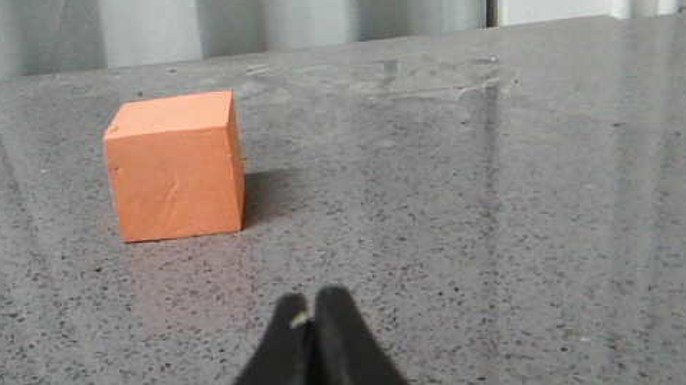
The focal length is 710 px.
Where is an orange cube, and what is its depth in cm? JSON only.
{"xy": [176, 167], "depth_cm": 35.4}
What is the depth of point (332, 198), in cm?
39.7
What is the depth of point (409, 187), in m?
0.402
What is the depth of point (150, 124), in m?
0.360
